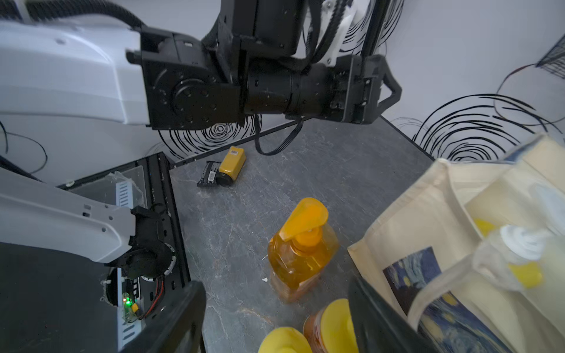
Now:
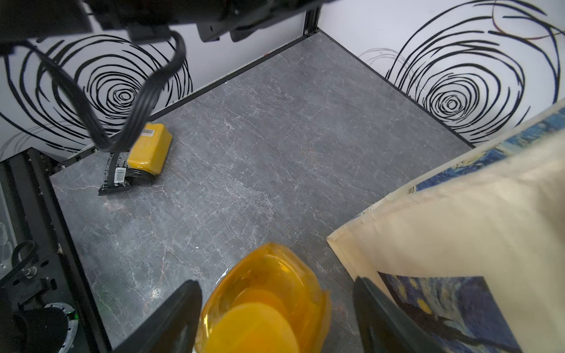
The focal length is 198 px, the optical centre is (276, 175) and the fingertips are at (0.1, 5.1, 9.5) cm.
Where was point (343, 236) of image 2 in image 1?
[360, 248]
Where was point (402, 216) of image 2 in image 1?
[395, 218]
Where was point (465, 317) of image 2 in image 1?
[424, 275]
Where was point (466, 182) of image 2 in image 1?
[416, 187]
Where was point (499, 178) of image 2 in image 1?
[427, 184]
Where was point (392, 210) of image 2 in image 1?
[390, 215]
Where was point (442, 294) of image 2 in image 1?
[414, 265]
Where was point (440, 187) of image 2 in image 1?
[408, 193]
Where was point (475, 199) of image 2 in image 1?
[424, 199]
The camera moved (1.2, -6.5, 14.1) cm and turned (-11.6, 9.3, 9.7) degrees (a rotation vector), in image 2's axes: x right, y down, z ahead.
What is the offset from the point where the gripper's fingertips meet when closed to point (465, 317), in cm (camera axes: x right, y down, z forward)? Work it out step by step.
In image 1: (424, 275)
Lens distortion: small
Without the rotation = (424, 275) rotated by (11.6, -9.3, -9.7) degrees = (381, 203)
Disparity in y = 203 − 317 = -114 px
Pixels from centre = 203 − 175 = 28 px
Depth = (focal length × move down − pixels from centre × move ahead) ÷ disparity = (198 × (-6.5) − 28 × 14.1) ÷ (-114) = (-1287 − 394.8) ÷ (-114) = -1681.8 ÷ (-114) = 14.8 cm
Right of the camera ≈ 14.2 cm
Down from the camera ≈ 10.0 cm
Offset = (right, down, depth) − fingertips = (14.2, 10.0, 14.8) − (0.1, 5.1, 9.5) = (14.1, 4.9, 5.3) cm
Between the fingers? no
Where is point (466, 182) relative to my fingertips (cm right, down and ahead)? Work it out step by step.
In image 1: (416, 187)
Lens distortion: small
Without the rotation = (416, 187) rotated by (11.6, -9.3, -9.7) degrees = (371, 128)
Disparity in x = 371 − 466 = -95 px
Pixels from centre = 371 − 276 = 95 px
Depth = (focal length × move right − pixels from centre × move ahead) ÷ disparity = (198 × 1.2 − 95 × 14.1) ÷ (-95) = (237.6 − 1339.5) ÷ (-95) = -1101.9 ÷ (-95) = 11.6 cm
Right of the camera = (x − centre x) × depth ÷ focal length = (466 − 276) × 11.6 ÷ 198 = 11.1 cm
Down from the camera = (y − centre y) × depth ÷ focal length = (182 − 175) × 11.6 ÷ 198 = 0.4 cm
Offset = (right, down, depth) − fingertips = (11.1, 0.4, 11.6) − (0.1, 5.1, 9.5) = (11.0, -4.7, 2.1) cm
Between the fingers? no
